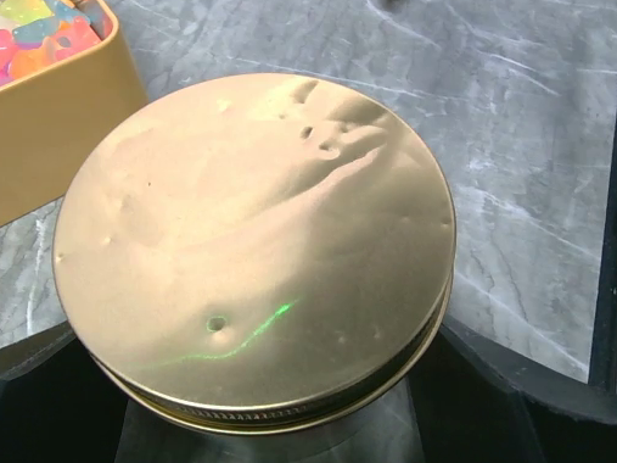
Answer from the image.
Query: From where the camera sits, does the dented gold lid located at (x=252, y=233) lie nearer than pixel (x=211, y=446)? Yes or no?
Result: Yes.
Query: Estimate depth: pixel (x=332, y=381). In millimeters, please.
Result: Around 78 millimeters.
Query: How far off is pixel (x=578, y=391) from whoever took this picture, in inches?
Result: Around 3.0 inches.
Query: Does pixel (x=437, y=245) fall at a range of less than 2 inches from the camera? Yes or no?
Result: No.
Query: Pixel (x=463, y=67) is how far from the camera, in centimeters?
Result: Around 21.5 centimeters.
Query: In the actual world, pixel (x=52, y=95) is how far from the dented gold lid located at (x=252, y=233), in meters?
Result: Around 0.100 meters.
